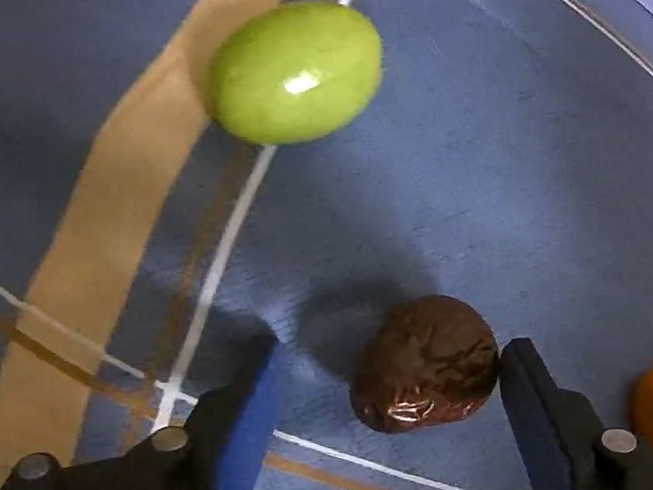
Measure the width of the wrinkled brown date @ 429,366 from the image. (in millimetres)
About 36 mm.
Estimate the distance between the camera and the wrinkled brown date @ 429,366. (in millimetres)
108 mm.
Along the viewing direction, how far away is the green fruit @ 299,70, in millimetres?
I'd estimate 115 mm.
